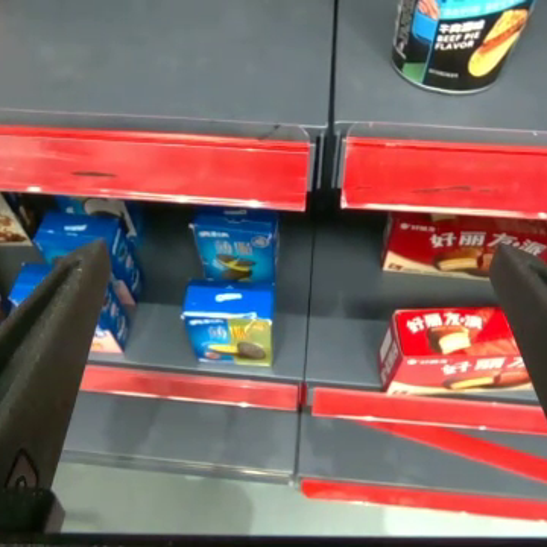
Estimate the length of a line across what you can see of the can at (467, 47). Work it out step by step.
Actual size ≈ 6.3 cm
Edges: (394, 47), (512, 47)
Size in the image = 512 − 394 = 118 px
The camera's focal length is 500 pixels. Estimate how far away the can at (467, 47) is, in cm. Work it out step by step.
Distance = focal length × actual size ÷ size in the image = 500 × 6.3 ÷ 118 = 26.7 cm
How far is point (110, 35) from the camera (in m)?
0.331
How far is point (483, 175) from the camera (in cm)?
27.4
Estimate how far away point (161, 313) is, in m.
0.715
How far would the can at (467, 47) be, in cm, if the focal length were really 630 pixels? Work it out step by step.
Distance = focal length × actual size ÷ size in the image = 630 × 6.3 ÷ 118 = 33.6 cm
